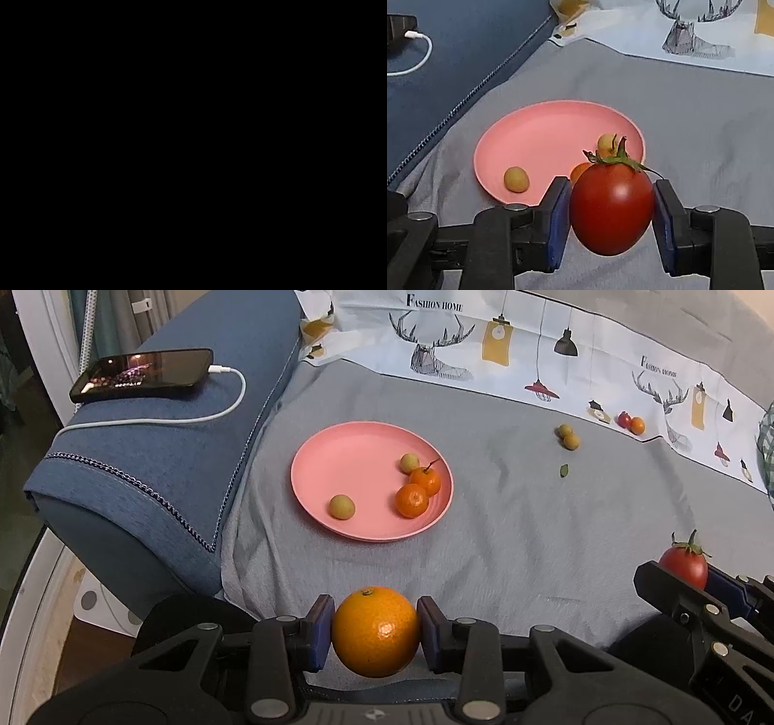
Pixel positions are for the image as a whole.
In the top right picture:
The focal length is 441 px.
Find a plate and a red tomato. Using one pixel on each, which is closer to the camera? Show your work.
Plate: pixel (535, 140), depth ≈ 54.8 cm
Red tomato: pixel (611, 205), depth ≈ 12.5 cm
Compare the depths: 12.5 < 54.8
Closer to the camera: red tomato
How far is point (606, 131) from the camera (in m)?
0.555
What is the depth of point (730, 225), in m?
0.090
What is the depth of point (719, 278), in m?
0.069
